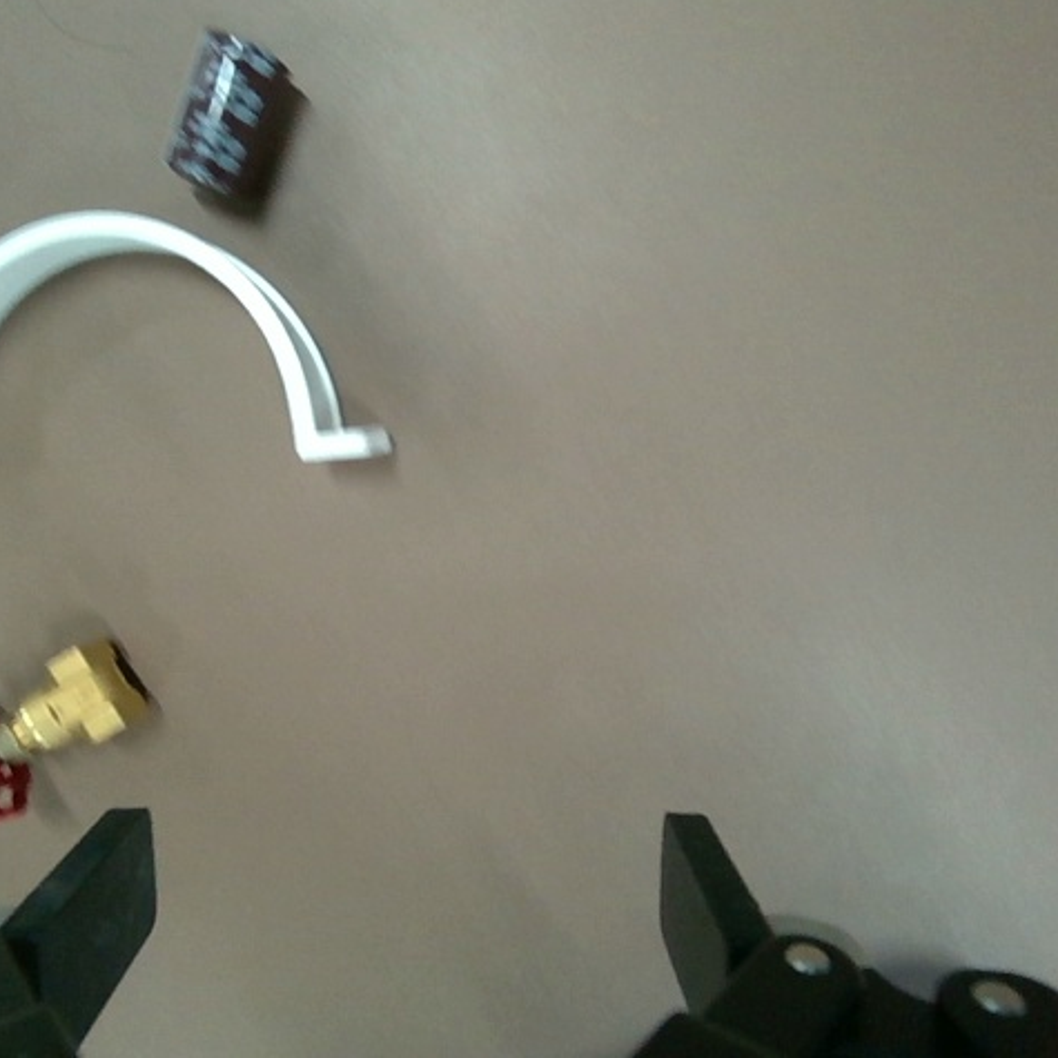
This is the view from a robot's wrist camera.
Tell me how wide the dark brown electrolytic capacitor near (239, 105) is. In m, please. ~0.036 m
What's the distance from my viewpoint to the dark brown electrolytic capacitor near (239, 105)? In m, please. ~0.282 m
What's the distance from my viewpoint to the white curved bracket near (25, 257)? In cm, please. ~30.6 cm
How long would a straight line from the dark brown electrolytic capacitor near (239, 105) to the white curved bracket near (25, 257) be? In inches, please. ~3.8 in
